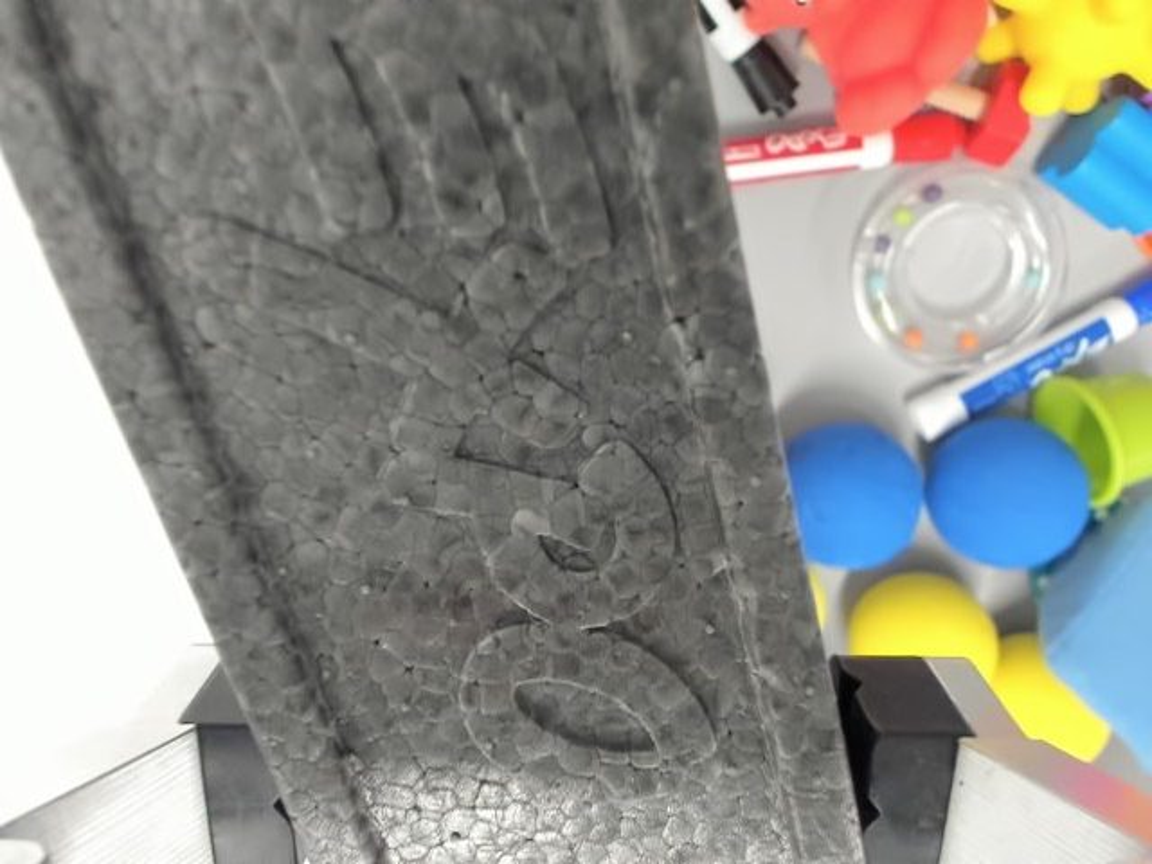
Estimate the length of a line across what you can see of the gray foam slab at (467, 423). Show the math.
Actual size ≈ 4.9 cm
Edges: (149, 488), (763, 364)
Apparent size = sqrt((763 - 149)^2 + (488 - 364)^2) = 626 px
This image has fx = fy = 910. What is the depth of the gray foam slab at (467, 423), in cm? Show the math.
Depth = focal length * actual size / apparent size = 910 * 4.9 / 626 = 7.1 cm
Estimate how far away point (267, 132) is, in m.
0.065
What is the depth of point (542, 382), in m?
0.071
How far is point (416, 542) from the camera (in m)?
0.077
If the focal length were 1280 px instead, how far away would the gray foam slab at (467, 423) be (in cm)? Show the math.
Depth = focal length * actual size / apparent size = 1280 * 4.9 / 626 = 10.0 cm
